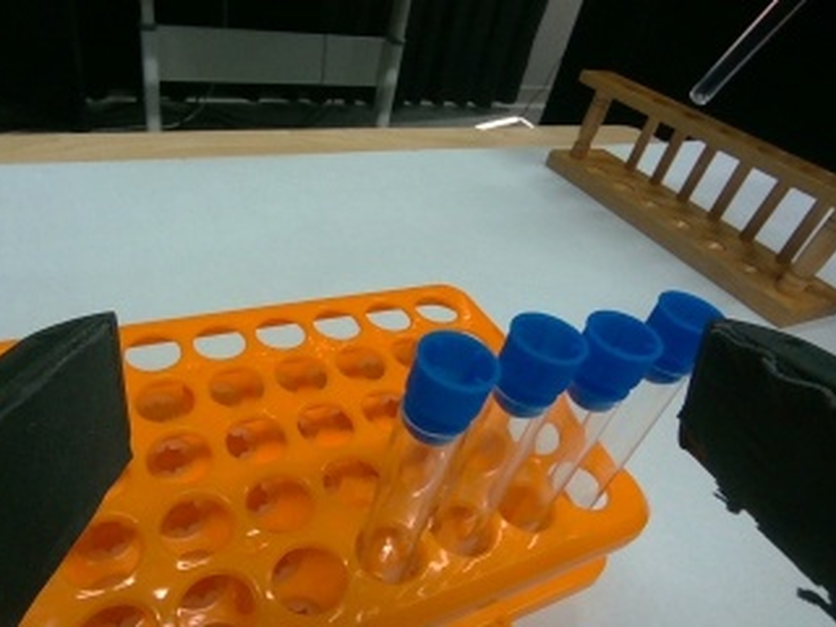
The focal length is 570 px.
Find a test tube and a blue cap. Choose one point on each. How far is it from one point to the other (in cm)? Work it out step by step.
Test tube: at (455, 369), depth ≈ 11.1 cm
Blue cap: at (544, 353), depth ≈ 11.9 cm
Difference in the image plane ≈ 2.0 cm
Depth difference = 11.9 − 11.1 = 0.8 cm
Distance = √(difference in the image plane² + depth difference²) = √(2.0² + 0.8²) = 2.2 cm
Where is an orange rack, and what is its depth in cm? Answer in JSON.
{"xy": [212, 544], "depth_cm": 14.4}
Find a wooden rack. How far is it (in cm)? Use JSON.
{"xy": [766, 275], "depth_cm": 38.8}
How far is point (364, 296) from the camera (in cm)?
23.3
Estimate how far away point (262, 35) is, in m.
1.653
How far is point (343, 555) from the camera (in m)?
0.144
